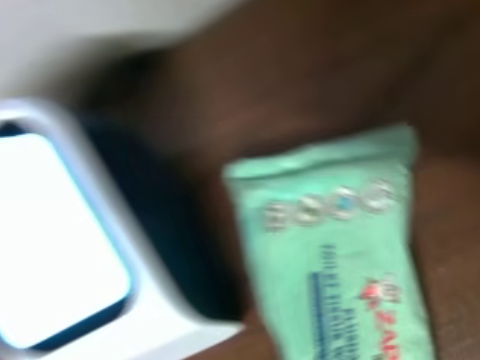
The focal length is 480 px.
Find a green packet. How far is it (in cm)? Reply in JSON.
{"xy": [342, 301], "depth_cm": 22.0}
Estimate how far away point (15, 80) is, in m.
0.233
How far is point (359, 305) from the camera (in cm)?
21.7
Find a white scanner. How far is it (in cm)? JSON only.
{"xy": [33, 251], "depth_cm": 19.2}
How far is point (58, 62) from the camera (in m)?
0.234
